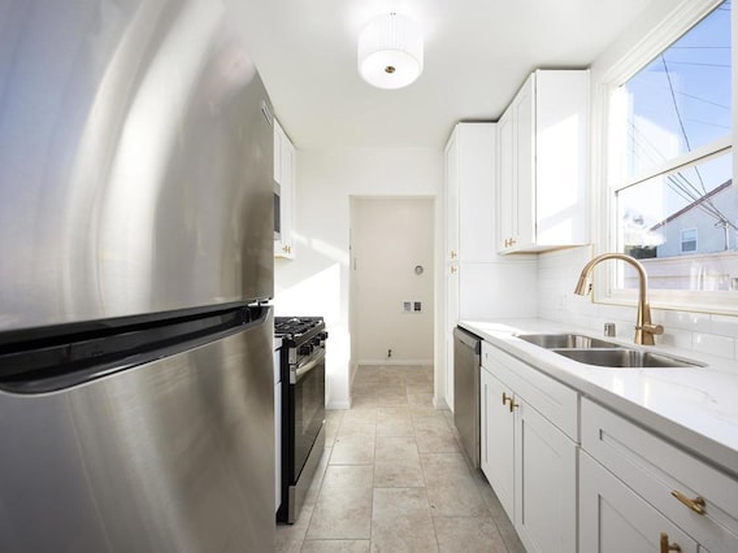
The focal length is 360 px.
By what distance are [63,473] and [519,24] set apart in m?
2.24

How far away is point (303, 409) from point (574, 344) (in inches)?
59.1

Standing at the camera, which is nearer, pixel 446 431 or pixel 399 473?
pixel 399 473

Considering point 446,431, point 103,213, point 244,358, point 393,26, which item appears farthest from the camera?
point 446,431

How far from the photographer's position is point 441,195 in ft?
11.2

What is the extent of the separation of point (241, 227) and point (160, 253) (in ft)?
0.76

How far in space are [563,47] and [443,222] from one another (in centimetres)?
168

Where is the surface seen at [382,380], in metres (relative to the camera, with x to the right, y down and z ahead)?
(0.17, 1.25, 4.26)

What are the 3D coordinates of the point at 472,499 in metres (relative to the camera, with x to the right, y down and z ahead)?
(0.57, 1.22, 1.92)

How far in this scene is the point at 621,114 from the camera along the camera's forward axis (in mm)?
1935

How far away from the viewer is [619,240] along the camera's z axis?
1895mm

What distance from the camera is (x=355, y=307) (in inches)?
174

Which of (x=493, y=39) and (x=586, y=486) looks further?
(x=493, y=39)

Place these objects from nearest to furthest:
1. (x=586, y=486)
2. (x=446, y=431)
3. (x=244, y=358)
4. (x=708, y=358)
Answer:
(x=244, y=358) → (x=586, y=486) → (x=708, y=358) → (x=446, y=431)

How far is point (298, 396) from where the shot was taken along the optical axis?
1.81 metres

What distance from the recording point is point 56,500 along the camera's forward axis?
0.31 meters

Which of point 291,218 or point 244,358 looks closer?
point 244,358

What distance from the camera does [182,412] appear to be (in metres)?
0.46

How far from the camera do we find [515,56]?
1.99 m

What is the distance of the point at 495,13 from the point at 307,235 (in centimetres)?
232

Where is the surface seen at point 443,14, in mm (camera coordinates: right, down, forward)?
(357, -1239, 1671)

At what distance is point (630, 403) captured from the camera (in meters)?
0.79
